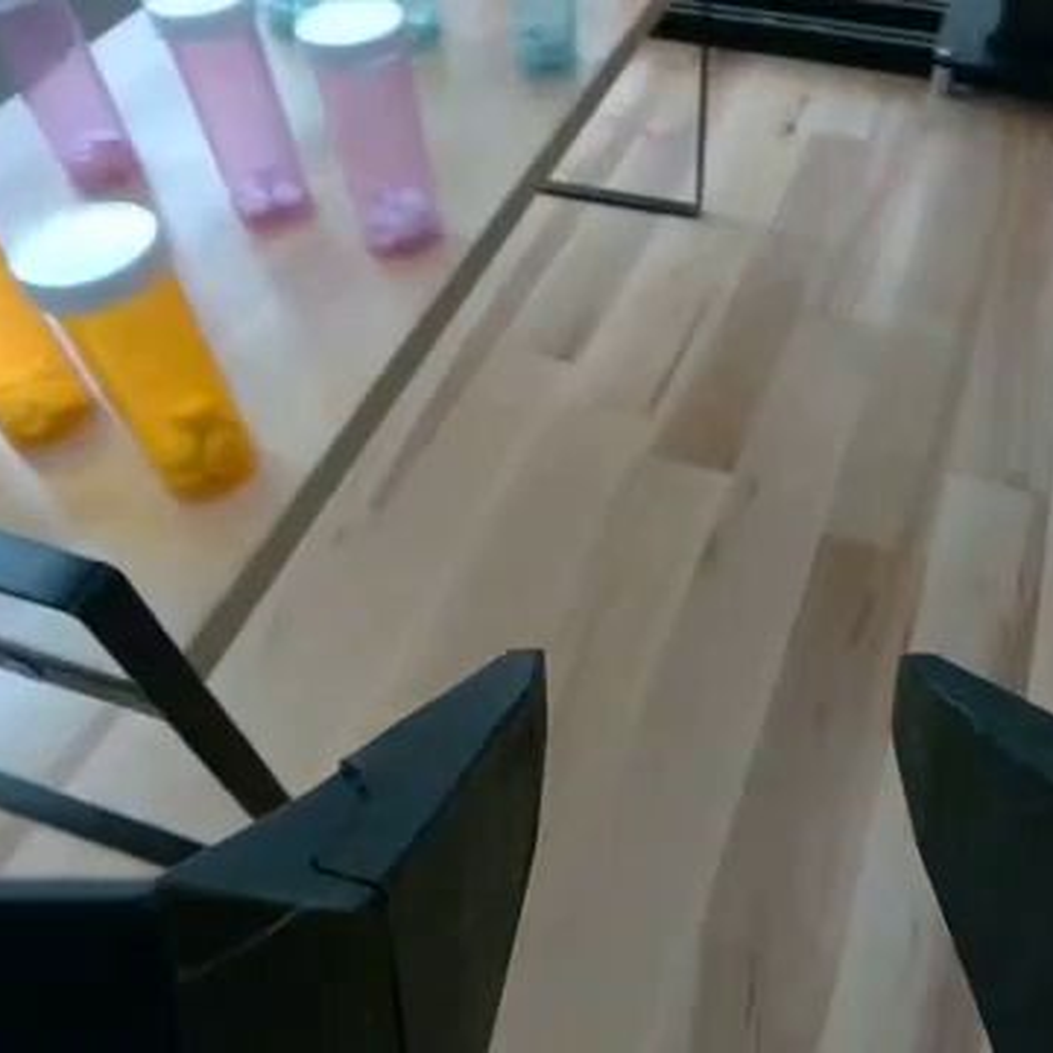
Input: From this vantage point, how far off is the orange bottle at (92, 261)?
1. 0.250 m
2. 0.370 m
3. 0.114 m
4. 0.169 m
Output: 4.
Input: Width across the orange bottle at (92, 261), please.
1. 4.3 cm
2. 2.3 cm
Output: 2.
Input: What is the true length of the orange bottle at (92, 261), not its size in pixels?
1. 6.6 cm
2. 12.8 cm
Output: 1.
